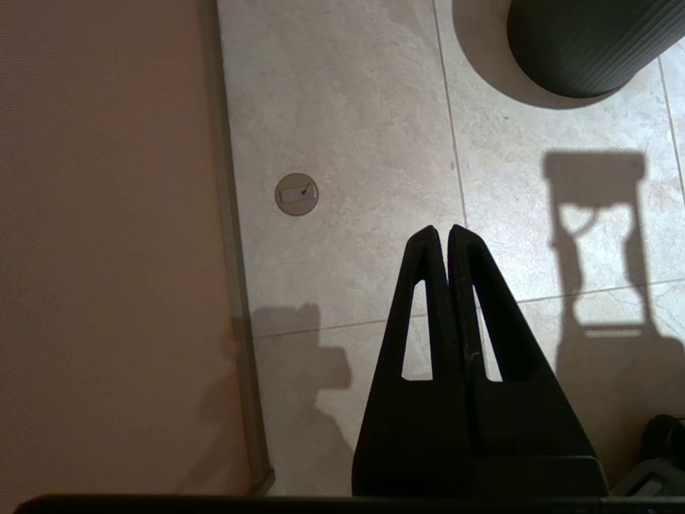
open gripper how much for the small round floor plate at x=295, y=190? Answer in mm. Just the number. 58
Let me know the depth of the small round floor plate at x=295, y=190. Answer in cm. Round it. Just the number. 63
